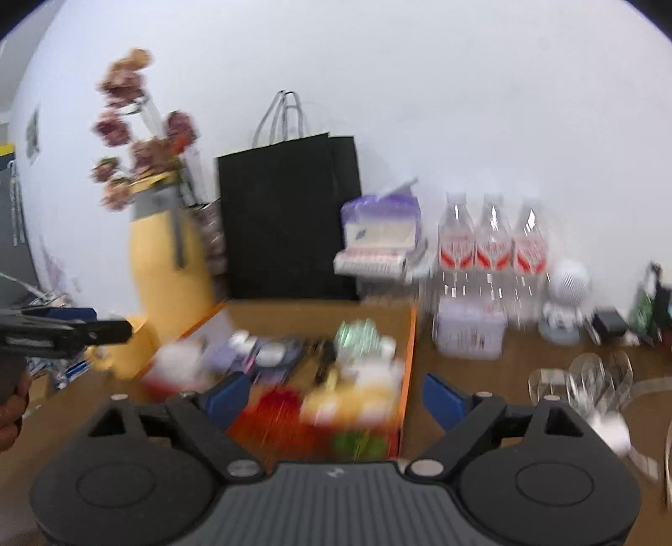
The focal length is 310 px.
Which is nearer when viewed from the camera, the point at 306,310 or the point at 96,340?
the point at 96,340

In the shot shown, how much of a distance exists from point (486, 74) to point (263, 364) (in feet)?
1.838

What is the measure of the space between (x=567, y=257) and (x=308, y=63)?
56.3 cm

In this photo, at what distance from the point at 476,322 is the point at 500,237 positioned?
0.142m

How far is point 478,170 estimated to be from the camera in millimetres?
426

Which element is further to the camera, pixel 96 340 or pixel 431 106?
pixel 431 106

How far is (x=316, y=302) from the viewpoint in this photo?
51.1cm

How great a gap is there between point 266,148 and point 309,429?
1.359ft

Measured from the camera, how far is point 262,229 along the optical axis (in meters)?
0.507

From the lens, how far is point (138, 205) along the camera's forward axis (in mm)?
408

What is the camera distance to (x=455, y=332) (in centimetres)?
41.5

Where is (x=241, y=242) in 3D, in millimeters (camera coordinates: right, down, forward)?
(-169, -107, 536)

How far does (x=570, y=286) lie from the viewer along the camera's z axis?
0.377m

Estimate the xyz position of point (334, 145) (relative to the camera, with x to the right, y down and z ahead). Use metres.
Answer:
(-0.002, -0.223, 0.410)

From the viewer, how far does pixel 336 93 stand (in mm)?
457

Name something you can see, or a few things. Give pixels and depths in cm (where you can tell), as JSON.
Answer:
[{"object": "purple tissue pack", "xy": [380, 222], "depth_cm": 39.8}, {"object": "brown wooden tabletop", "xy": [483, 390]}]

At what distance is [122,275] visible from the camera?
965 millimetres

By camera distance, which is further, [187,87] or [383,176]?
[187,87]
